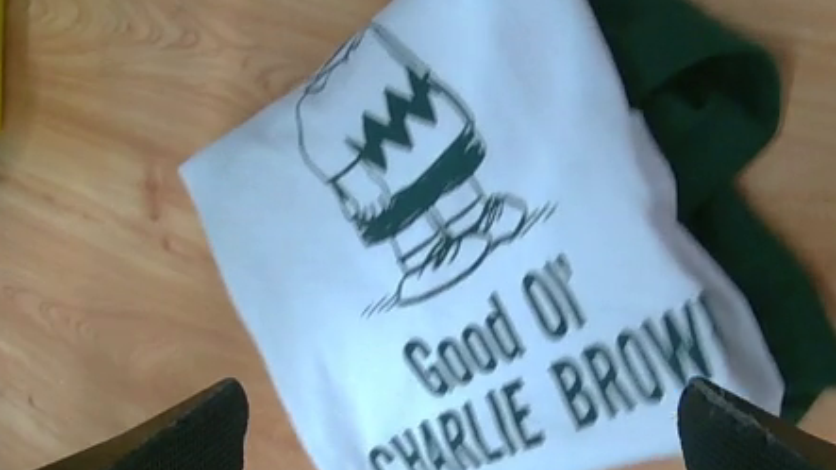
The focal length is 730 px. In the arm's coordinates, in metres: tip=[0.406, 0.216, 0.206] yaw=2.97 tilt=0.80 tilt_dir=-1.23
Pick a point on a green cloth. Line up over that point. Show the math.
Green cloth: pixel (706, 89)
Where the gripper would land: (639, 286)
Offset right in the image ≈ 0.017 m
Offset up in the image ≈ 0.073 m
Image right, in the arm's axes = (cos(yaw), sin(yaw)) = (cos(2.97), sin(2.97)) = (-0.985, 0.171)
Image up, in the arm's axes = (-sin(yaw), cos(yaw)) = (-0.171, -0.985)
Move = offset right × image right + offset up × image up = 0.017 × (-0.985, 0.171) + 0.073 × (-0.171, -0.985) = (-0.029, -0.069) m
Goal = tip + move = (0.406, 0.216) + (-0.029, -0.069) = (0.377, 0.147) m
Length of the move = √((-0.029)² + (-0.069)²) = 0.075 m
Lined up to begin with (within 0.02 m)? 0.075 ≥ 0.02, so no
